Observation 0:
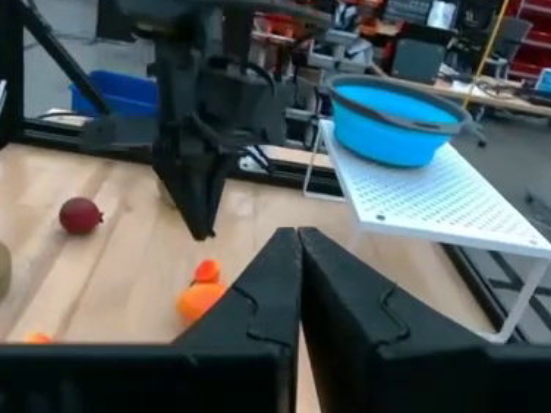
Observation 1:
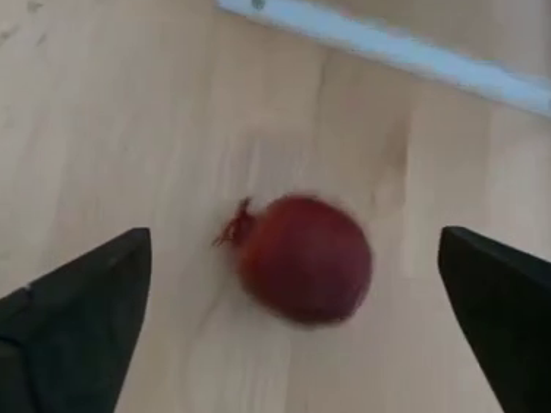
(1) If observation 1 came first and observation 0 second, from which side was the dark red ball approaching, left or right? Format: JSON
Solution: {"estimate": "right"}
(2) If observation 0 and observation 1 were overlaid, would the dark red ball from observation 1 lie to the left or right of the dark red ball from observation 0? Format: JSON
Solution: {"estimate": "right"}
